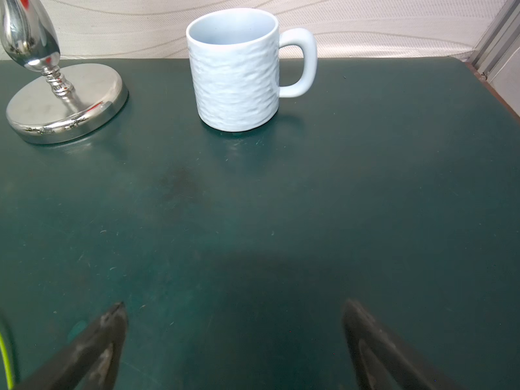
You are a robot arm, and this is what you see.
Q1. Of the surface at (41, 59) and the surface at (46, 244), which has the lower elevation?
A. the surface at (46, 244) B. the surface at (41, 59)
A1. A.

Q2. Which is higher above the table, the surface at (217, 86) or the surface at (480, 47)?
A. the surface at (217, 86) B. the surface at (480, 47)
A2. A.

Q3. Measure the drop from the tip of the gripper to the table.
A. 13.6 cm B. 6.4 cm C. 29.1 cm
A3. B.

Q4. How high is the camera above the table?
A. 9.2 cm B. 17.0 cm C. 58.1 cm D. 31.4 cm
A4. B.

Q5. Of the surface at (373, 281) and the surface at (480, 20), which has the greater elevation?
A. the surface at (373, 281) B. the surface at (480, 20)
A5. B.

